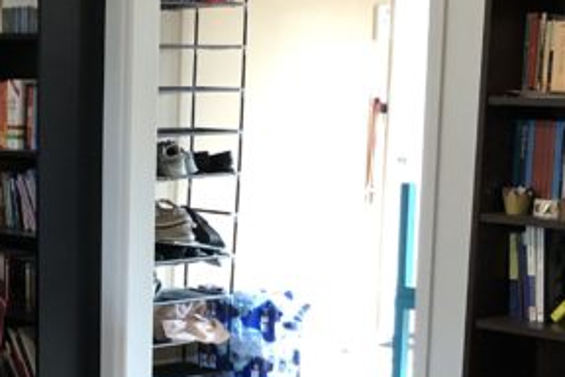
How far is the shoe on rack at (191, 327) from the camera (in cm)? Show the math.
Edge pixels: (154, 330), (229, 333)
Real size ≈ 30.1 cm
Apparent size = √((229 − 154)² + (333 − 330)²) = 75 px
Focal length ≈ 1590 px
Depth = focal length × real size ÷ apparent size = 1590 × 30.1 ÷ 75 = 638.1 cm
